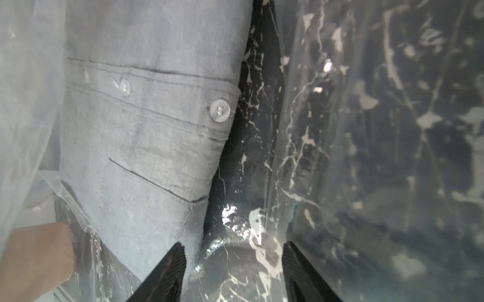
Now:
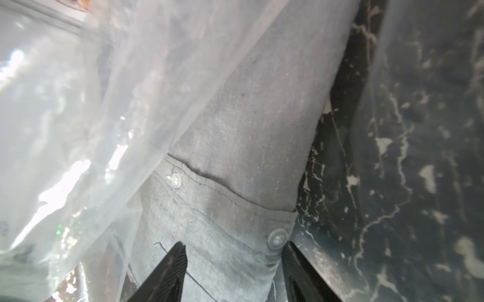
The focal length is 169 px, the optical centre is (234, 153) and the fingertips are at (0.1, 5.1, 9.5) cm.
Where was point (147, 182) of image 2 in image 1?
[95, 108]
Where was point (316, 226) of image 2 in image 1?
[257, 113]
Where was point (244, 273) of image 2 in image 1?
[190, 152]
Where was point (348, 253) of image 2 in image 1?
[281, 127]
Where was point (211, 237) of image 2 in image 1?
[160, 131]
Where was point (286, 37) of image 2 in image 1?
out of view
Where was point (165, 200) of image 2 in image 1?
[114, 114]
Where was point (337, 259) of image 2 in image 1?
[272, 136]
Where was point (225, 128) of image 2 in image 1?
[173, 16]
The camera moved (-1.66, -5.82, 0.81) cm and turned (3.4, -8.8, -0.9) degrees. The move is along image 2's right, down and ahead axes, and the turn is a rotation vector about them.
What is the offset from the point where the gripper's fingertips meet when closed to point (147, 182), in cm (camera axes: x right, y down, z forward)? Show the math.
Same point in image 1: (95, 108)
Lens distortion: small
Without the rotation = (95, 108) rotated by (-3.4, 8.8, 0.9) degrees = (136, 121)
Disparity in y = 121 - 182 = -61 px
Pixels from centre = 121 - 153 = -32 px
Depth = (focal length * move down - pixels from centre * move ahead) / disparity = (169 * (-5.82) - (-32) * 0.81) / (-61) = (-983.58 - (-25.92)) / (-61) = -957.66 / (-61) = 15.7 cm
Right of the camera ~ -8.1 cm
Down from the camera ~ 2.5 cm
From the fingertips = (right, down, depth) - fingertips = (-8.1, 2.5, 15.7) - (0.1, 5.1, 9.5) = (-8.2, -2.6, 6.2) cm
Between the fingers? no
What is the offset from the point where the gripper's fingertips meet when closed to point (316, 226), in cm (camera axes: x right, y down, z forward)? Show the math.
Same point in image 1: (257, 113)
Lens distortion: small
Without the rotation = (257, 113) rotated by (-3.4, 8.8, 0.9) degrees = (284, 123)
Disparity in y = 123 - 226 = -103 px
Pixels from centre = 123 - 153 = -30 px
Depth = (focal length * move down - pixels from centre * move ahead) / disparity = (169 * (-5.82) - (-30) * 0.81) / (-103) = (-983.58 - (-24.3)) / (-103) = -959.28 / (-103) = 9.3 cm
Right of the camera ~ 4.5 cm
Down from the camera ~ 3.8 cm
From the fingertips = (right, down, depth) - fingertips = (4.5, 3.8, 9.3) - (0.1, 5.1, 9.5) = (4.4, -1.3, -0.2) cm
Between the fingers? maybe
